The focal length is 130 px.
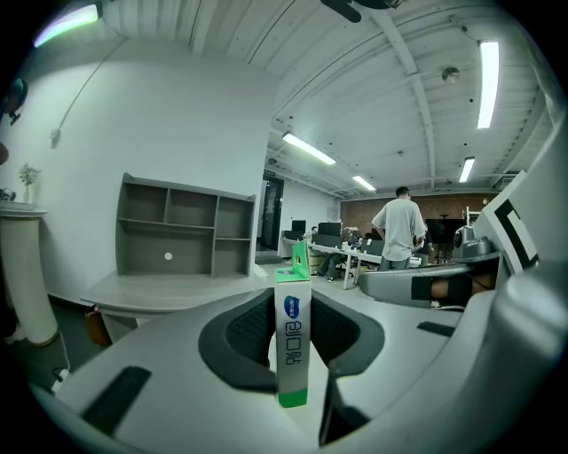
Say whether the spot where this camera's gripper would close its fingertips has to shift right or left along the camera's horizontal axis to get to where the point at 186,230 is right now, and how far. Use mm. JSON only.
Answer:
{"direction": "left", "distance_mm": 654}

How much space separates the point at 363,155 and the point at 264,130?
8.317 ft

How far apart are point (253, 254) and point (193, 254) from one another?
461mm

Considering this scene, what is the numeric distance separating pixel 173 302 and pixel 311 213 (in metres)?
4.601

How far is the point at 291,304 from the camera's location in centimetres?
8.4

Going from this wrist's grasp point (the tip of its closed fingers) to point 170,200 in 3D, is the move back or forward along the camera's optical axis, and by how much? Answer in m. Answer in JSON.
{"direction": "forward", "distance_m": 0.576}

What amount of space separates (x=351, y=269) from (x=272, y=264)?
6.969 ft

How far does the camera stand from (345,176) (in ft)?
12.301

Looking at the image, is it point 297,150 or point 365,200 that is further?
point 365,200

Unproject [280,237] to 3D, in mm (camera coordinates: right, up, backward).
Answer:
(-101, -399, -4103)

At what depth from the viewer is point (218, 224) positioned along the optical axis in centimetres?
90.1

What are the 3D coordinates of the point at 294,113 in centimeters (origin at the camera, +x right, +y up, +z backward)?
(15.4, 170.2, -171.7)

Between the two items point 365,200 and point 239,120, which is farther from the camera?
point 365,200

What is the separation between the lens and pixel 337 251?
2.484 m

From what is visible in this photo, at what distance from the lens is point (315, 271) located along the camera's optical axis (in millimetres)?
3033

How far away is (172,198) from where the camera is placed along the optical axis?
0.704m

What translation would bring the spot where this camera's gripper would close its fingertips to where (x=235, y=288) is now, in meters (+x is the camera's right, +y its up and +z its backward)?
(-0.288, -0.319, -0.595)

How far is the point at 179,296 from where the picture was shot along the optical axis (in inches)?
19.74

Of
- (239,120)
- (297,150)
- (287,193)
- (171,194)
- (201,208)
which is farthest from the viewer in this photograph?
(287,193)

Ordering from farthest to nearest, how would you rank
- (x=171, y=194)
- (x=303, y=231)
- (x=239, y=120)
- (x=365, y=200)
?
(x=365, y=200), (x=303, y=231), (x=239, y=120), (x=171, y=194)

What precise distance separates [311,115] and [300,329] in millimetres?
2425

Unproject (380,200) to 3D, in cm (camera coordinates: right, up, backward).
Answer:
(356.4, 87.2, -432.2)

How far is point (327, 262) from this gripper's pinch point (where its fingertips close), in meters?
3.194

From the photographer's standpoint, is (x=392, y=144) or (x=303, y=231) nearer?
(x=392, y=144)

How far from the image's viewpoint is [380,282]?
0.098 meters

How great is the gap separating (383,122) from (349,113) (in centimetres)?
60.2

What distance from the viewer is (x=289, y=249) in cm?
420.5
